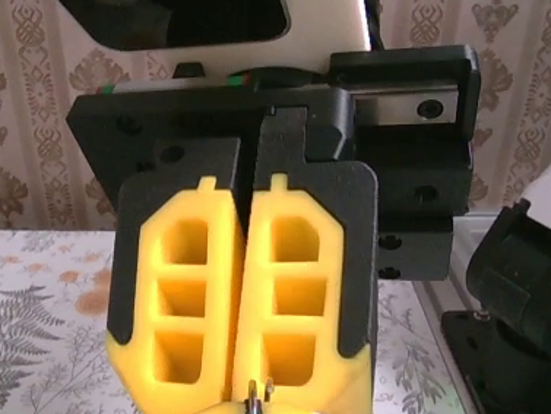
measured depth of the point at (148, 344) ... 11.1 cm
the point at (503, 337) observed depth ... 40.1 cm
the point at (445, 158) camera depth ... 14.3 cm
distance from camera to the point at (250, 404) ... 8.6 cm
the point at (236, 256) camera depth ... 11.8 cm
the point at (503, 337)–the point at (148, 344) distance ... 34.9 cm
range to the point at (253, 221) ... 11.7 cm
